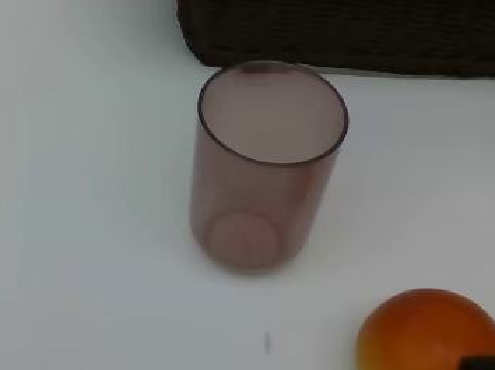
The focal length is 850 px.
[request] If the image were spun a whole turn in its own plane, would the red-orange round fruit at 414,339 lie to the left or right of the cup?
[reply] right
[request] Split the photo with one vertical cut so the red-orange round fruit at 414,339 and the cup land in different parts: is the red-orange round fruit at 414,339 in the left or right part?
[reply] right
